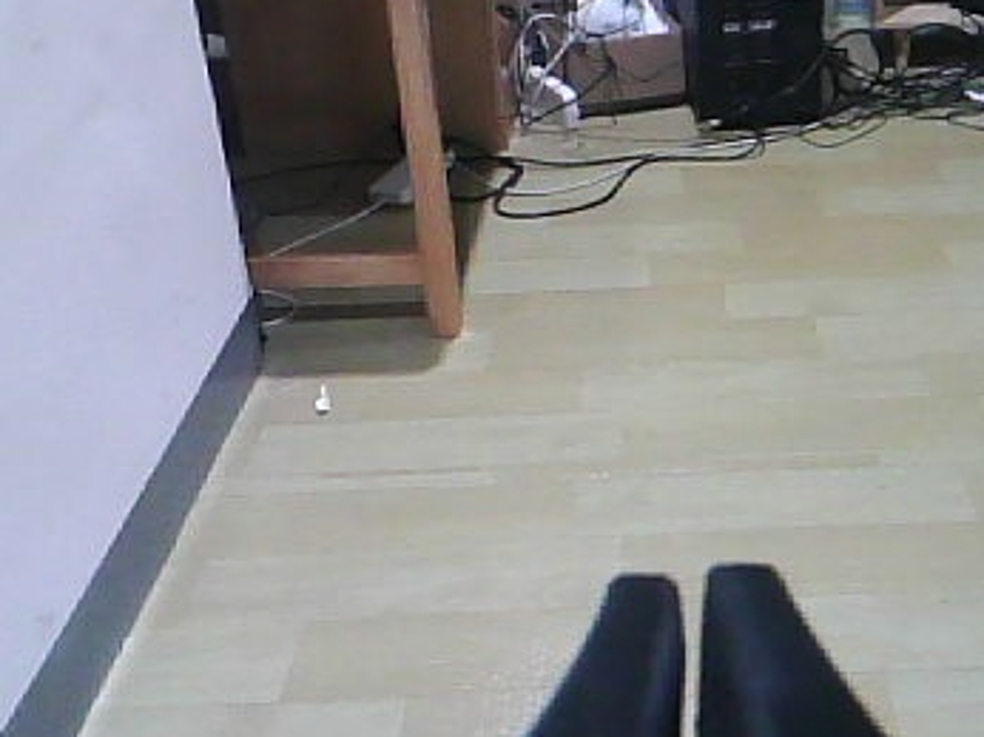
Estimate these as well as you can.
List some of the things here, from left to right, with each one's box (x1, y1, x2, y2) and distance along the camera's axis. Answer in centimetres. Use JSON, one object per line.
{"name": "white power adapter", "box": [526, 65, 580, 131], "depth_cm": 287.2}
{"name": "cardboard box", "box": [557, 17, 685, 114], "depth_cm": 287.1}

